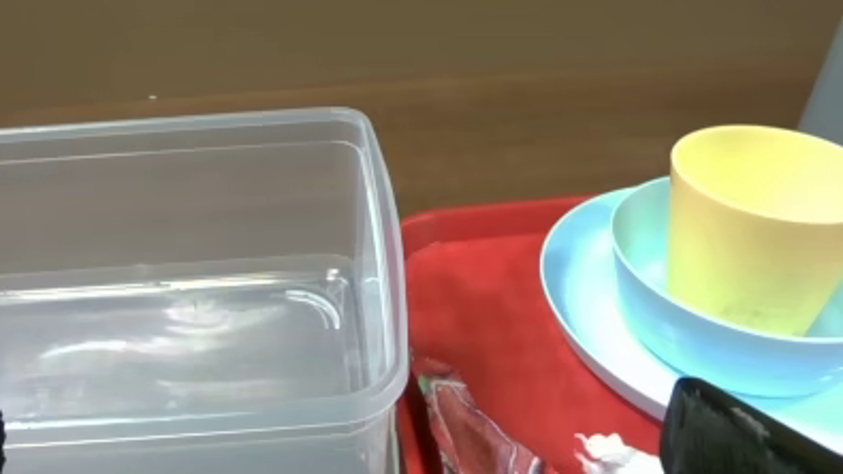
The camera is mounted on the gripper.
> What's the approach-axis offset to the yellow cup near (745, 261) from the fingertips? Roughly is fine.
0.16 m
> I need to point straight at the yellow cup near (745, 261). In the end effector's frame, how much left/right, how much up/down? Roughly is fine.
right by 0.16 m / down by 0.08 m
